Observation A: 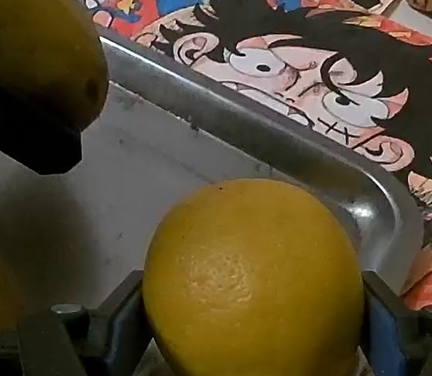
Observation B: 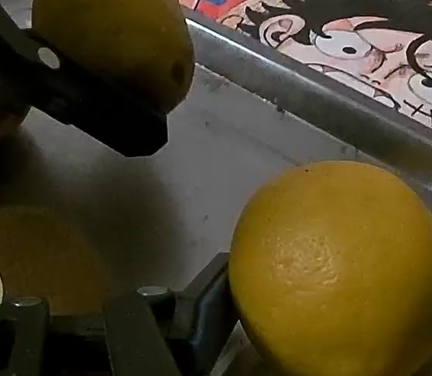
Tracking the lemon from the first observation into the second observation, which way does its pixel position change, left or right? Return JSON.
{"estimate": "right"}
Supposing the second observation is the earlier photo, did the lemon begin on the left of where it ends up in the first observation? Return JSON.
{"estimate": "no"}
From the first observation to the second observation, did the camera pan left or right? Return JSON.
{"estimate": "left"}
